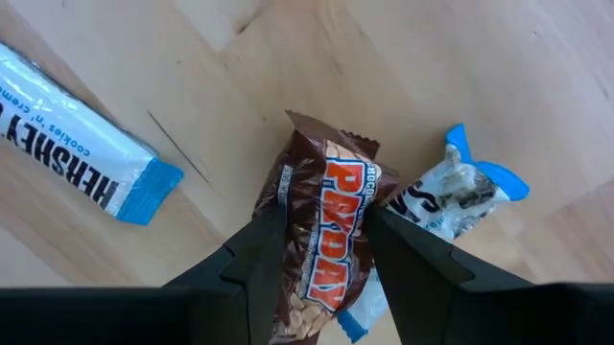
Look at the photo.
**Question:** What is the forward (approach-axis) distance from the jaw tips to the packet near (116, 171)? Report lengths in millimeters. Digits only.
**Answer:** 9

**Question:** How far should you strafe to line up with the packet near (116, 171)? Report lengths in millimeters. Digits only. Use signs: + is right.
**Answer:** -79

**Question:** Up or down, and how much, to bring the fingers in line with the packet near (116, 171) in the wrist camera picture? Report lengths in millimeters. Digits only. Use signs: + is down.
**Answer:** -16

